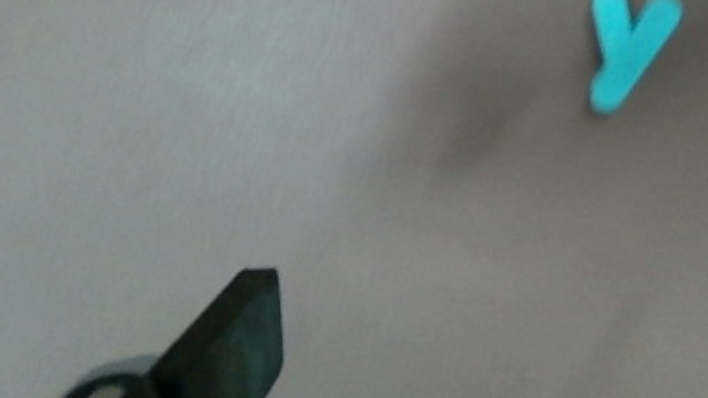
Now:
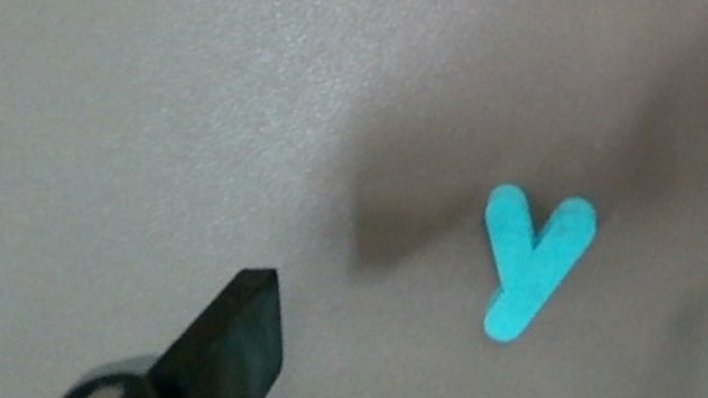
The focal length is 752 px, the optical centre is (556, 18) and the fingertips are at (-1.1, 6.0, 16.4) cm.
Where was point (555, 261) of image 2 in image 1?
[649, 40]
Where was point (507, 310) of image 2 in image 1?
[610, 83]
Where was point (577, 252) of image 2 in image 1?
[668, 30]
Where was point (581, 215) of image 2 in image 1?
[669, 2]
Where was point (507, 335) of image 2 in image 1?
[611, 104]
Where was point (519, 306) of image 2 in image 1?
[620, 79]
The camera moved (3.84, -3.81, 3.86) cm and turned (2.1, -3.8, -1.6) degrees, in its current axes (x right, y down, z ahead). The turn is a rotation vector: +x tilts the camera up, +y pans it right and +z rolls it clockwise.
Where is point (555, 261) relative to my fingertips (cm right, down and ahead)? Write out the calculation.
In image 1: (649, 40)
Lens distortion: small
Without the rotation = (649, 40) rotated by (-2.1, 3.8, 1.6) degrees = (699, 71)
Disparity in y = 71 - 261 = -190 px
Pixels from centre = 71 - 18 = 53 px
Depth = (focal length · move down - pixels from centre · move ahead) / disparity = (752 · (-3.81) - 53 · 3.86) / (-190) = (-2865.12 - 204.58) / (-190) = -3069.7 / (-190) = 16.2 cm
Right of the camera = (x - centre x) · depth / focal length = (555 - 556) · 16.2 / 752 = 0.0 cm
Down from the camera = (y - centre y) · depth / focal length = (261 - 18) · 16.2 / 752 = 5.2 cm
From the fingertips = (right, down, depth) - fingertips = (0.0, 5.2, 16.2) - (-1.1, 6.0, 16.4) = (1.1, -0.8, -0.2) cm
Is that point where the fingertips would close? yes
